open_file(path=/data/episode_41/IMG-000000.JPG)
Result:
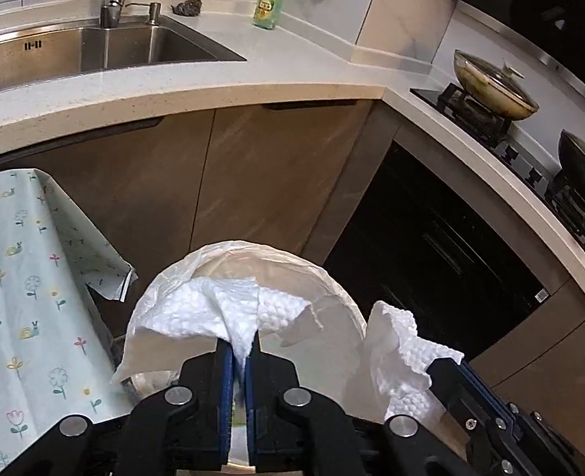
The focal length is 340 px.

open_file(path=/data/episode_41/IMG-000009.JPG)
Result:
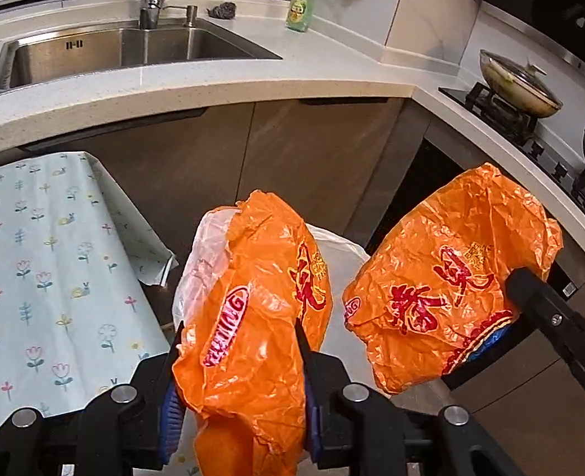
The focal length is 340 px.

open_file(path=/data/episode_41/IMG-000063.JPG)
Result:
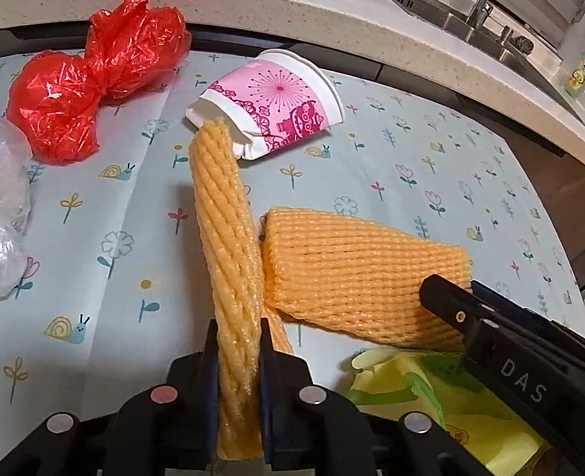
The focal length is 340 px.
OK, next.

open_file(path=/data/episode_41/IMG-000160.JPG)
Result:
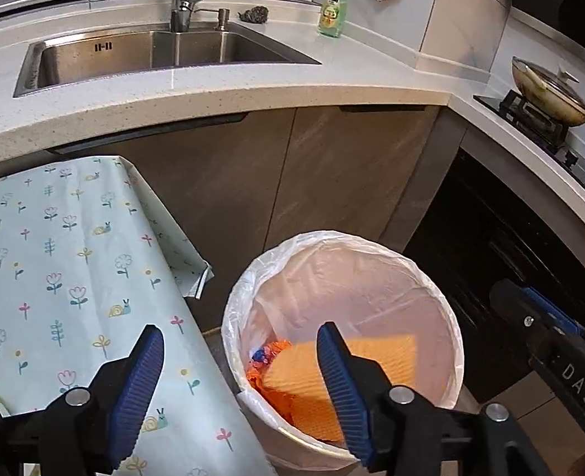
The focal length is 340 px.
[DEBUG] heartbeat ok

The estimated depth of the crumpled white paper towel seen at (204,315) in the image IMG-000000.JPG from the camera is 11 centimeters.
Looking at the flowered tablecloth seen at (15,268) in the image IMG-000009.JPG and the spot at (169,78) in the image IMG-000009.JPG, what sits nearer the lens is the flowered tablecloth seen at (15,268) in the image IMG-000009.JPG.
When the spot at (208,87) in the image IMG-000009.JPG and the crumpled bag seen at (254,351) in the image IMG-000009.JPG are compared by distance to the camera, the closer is the crumpled bag seen at (254,351) in the image IMG-000009.JPG.
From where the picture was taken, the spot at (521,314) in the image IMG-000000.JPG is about 75 centimeters away.
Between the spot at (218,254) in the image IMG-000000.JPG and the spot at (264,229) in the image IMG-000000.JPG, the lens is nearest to the spot at (218,254) in the image IMG-000000.JPG.
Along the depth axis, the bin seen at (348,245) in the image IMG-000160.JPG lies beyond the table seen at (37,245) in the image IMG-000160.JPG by 13 centimeters.
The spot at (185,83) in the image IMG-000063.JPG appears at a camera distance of 25 centimeters.
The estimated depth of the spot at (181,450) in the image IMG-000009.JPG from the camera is 20 centimeters.
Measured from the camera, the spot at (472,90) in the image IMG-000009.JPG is 90 centimeters away.
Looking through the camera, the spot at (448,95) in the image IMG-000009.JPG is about 86 centimeters away.
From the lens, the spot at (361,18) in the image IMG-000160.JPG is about 94 centimeters away.
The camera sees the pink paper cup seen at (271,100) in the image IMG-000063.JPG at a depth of 21 centimeters.
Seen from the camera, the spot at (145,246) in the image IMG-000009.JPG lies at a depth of 59 centimeters.
